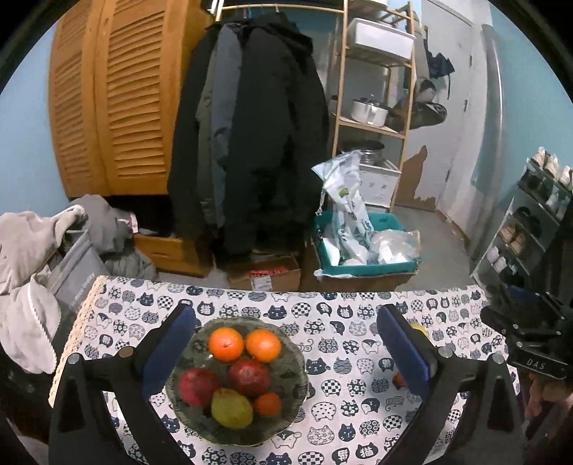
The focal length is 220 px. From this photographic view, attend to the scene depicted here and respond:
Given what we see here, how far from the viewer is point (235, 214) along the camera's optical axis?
0.590m

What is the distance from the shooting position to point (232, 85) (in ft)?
1.468

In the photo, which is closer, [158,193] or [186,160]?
[186,160]

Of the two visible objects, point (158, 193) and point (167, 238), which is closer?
point (158, 193)

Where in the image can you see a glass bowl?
(297, 361)

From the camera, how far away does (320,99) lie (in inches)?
27.65

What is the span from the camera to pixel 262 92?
0.459 m

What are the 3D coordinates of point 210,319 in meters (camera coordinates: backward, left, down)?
(-0.418, 0.155, 0.163)

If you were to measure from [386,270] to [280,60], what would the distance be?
0.684 metres

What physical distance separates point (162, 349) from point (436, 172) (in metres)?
2.074

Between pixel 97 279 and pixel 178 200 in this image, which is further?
pixel 178 200

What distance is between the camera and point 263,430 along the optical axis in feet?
0.854

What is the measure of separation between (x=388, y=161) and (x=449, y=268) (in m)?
0.897

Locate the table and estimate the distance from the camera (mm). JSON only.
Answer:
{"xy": [358, 372], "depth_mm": 345}

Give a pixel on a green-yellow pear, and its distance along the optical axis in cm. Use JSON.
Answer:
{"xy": [231, 408], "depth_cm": 23.9}

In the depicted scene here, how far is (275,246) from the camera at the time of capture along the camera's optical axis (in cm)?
94.7

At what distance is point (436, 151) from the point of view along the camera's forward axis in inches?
54.66

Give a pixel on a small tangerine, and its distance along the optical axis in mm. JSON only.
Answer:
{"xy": [268, 404], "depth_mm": 266}

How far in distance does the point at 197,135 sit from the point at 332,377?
0.642 m

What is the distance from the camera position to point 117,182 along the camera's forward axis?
64.7 centimetres

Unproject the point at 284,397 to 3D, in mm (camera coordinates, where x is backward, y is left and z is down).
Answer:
(-307, 1, 267)
